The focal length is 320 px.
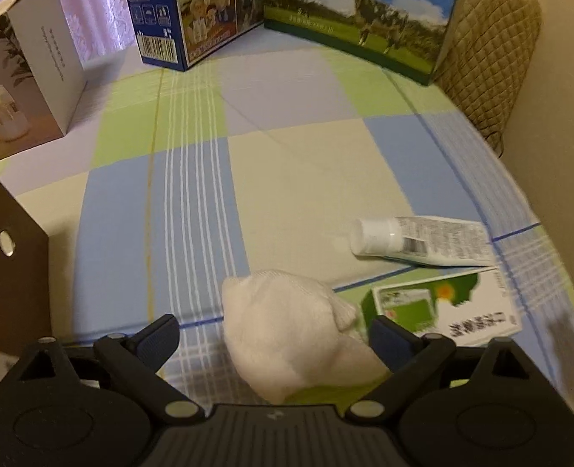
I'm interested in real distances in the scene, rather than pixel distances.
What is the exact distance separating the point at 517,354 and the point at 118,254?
0.810 ft

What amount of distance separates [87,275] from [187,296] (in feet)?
0.281

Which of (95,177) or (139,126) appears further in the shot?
(139,126)

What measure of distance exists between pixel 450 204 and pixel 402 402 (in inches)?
9.43

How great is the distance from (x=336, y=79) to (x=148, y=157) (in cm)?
23.2

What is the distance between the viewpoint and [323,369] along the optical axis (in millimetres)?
147

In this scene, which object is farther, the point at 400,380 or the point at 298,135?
the point at 298,135

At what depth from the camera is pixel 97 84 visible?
1.117 feet

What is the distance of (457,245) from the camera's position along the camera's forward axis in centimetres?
22.8

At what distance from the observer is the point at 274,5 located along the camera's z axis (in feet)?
1.237

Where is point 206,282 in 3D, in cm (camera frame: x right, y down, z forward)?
(-5.5, 3.4, 21.2)

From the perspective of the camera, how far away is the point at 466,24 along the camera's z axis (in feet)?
1.400

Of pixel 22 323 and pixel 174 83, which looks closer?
pixel 22 323

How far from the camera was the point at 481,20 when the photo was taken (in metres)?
0.425

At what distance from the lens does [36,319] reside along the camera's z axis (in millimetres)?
163

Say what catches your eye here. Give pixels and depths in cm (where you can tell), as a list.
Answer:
- crumpled white cloth [284,333]: 16.2 cm
- white carton [16,82]
- white tube [420,246]: 21.5 cm
- green-and-white box [454,312]: 17.8 cm

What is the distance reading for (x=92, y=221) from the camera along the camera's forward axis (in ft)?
0.759

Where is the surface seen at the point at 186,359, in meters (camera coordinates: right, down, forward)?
(-0.064, 0.081, 0.185)
